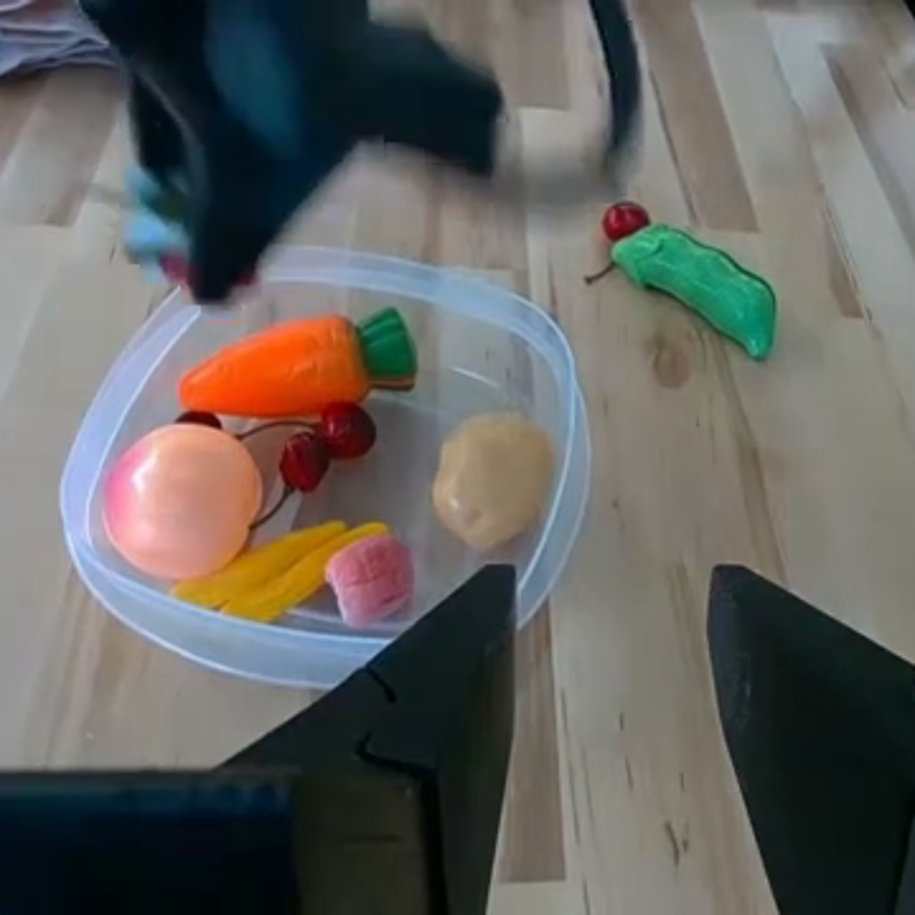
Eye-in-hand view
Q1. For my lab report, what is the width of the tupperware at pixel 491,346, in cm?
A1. roughly 20.9 cm

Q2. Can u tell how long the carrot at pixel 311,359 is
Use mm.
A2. It comes to about 91 mm.

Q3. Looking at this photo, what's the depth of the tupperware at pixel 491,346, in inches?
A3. I'd estimate 15.3 in.

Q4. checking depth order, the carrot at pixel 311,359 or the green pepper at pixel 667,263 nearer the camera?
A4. Looks like the carrot.

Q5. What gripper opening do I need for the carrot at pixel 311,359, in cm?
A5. About 3.7 cm, judging by the image.

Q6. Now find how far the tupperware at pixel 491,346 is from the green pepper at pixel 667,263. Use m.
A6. My estimate is 0.101 m.

